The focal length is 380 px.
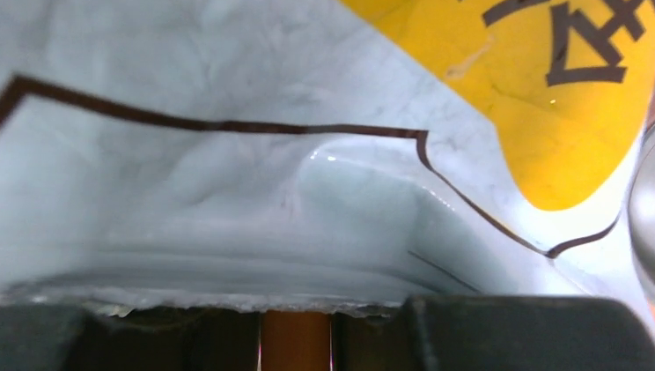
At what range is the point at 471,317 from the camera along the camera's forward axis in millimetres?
33

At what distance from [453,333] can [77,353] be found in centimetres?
3.4

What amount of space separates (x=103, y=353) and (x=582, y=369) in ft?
0.144

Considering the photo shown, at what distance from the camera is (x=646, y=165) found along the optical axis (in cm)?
21.4

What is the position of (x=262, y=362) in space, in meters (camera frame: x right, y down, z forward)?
(-0.017, 0.048, 0.100)

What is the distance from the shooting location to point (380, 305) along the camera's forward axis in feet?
0.249

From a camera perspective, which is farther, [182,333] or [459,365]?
[182,333]

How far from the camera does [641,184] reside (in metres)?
0.221

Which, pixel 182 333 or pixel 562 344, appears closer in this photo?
pixel 562 344

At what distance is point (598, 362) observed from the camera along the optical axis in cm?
3.1

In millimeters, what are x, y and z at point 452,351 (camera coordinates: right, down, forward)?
(10, 14, 31)

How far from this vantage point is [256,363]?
0.333 feet

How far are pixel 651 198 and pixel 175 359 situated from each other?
10.65 inches

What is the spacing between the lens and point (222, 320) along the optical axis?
7.2 cm

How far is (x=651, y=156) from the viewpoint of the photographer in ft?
0.691
